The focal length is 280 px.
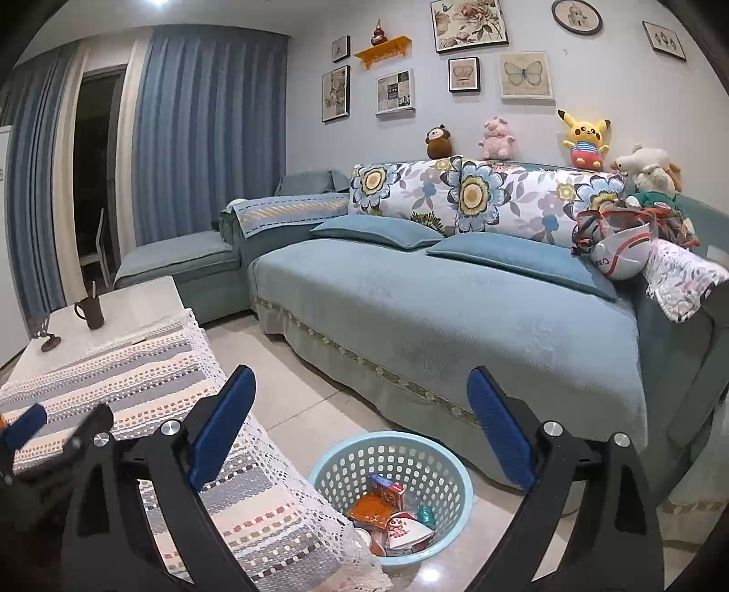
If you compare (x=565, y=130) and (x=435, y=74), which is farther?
(x=435, y=74)

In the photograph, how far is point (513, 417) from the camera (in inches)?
3.07

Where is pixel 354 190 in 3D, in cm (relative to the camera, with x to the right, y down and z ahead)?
(-5.5, -59.7, 150.8)

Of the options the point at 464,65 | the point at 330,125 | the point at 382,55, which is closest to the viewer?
the point at 464,65

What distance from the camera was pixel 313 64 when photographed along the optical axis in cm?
185.3

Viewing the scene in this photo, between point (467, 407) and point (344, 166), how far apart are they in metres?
1.876

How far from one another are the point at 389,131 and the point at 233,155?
1.452 metres

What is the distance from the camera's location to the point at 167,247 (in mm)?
1476

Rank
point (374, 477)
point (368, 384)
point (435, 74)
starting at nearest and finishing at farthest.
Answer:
1. point (374, 477)
2. point (368, 384)
3. point (435, 74)

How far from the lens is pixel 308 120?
6.889ft

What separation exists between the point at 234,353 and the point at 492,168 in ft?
4.585

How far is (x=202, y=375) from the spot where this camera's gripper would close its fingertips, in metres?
0.416

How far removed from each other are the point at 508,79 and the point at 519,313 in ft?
4.070

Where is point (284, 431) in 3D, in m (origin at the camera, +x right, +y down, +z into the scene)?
(-0.252, 0.426, 0.788)

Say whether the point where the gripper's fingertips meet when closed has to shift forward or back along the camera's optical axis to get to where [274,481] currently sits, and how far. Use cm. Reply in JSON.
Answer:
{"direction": "forward", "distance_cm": 12.0}

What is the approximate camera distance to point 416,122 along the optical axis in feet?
4.703

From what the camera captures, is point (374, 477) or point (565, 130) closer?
point (374, 477)

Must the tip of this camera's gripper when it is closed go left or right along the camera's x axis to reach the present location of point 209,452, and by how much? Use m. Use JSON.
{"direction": "left", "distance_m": 0.050}

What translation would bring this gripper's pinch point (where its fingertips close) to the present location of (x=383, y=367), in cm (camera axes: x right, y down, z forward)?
(5.3, 16.3, 63.6)

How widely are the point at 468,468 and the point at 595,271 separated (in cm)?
67.4

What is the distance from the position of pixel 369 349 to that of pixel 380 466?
1.142 feet

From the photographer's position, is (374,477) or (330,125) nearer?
(374,477)

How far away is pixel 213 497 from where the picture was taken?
213mm

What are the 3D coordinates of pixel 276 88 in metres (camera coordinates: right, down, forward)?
(-0.877, -2.082, 2.144)

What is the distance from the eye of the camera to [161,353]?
1.545 feet

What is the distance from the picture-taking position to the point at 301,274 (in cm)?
97.9

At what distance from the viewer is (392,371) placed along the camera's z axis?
0.742 metres
